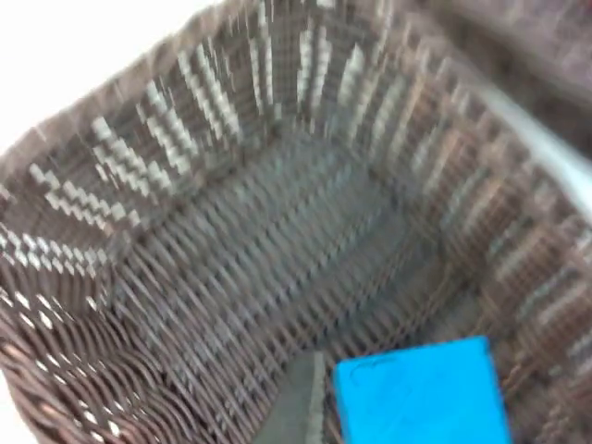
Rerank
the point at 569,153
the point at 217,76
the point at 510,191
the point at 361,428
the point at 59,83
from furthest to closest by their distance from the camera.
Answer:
1. the point at 59,83
2. the point at 569,153
3. the point at 217,76
4. the point at 510,191
5. the point at 361,428

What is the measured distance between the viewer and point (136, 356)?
0.23 meters

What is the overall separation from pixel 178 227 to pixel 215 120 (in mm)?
50

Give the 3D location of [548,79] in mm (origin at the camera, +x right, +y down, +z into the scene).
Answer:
(92, -58, 207)

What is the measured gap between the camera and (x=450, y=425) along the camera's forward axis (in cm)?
18.1

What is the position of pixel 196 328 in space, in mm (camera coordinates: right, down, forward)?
(-42, 39, 240)

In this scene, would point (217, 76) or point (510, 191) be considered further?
point (217, 76)

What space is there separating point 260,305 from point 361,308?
4.3 cm

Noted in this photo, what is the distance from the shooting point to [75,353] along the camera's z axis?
20.9 centimetres

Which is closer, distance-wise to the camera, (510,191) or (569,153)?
(510,191)

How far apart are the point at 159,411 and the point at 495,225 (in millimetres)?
149

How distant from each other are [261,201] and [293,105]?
46 millimetres

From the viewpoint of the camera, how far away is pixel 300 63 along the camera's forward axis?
0.795 feet

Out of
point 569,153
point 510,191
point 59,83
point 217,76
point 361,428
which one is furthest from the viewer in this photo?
point 59,83

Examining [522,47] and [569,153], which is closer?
[522,47]

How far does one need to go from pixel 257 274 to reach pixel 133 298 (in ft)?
0.18

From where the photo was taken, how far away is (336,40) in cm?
23.3

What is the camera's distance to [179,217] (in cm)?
25.2

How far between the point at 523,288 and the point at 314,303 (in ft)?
0.27

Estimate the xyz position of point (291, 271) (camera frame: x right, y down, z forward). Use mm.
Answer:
(-1, 15, 247)

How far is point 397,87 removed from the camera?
0.23 metres

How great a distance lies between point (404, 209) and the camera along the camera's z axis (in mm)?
251

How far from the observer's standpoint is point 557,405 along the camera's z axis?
230mm
